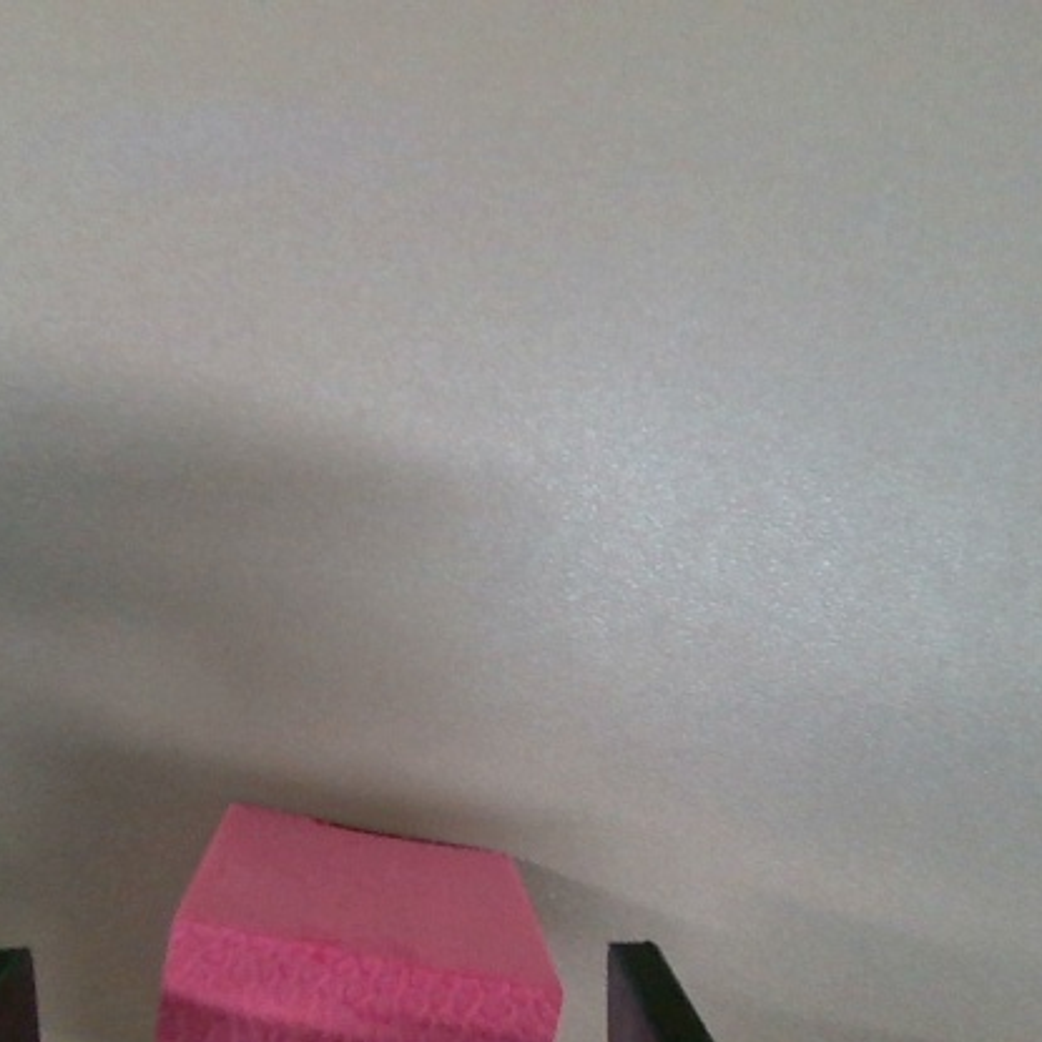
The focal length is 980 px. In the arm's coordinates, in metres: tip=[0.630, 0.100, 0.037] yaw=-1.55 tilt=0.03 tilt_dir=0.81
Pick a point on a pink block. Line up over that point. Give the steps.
Pink block: pixel (362, 1015)
Where the gripper would land: (323, 960)
Offset right in the image ~ 0.007 m
Offset up in the image ~ 0.001 m
Image right, in the arm's axes = (cos(yaw), sin(yaw)) = (cos(-1.55), sin(-1.55)) = (0.021, -1.000)
Image up, in the arm's axes = (-sin(yaw), cos(yaw)) = (1.000, 0.021)
Move = offset right * image right + offset up * image up = 0.007 * (0.021, -1.000) + 0.001 * (1.000, 0.021) = (0.001, -0.007) m
New position = tip + move = (0.630, 0.100) + (0.001, -0.007) = (0.631, 0.093) m
Length of the move = sqrt(0.001**2 + (-0.007)**2) = 0.007 m
Lined up before the move (within 0.02 m)? 0.007 < 0.02, so yes
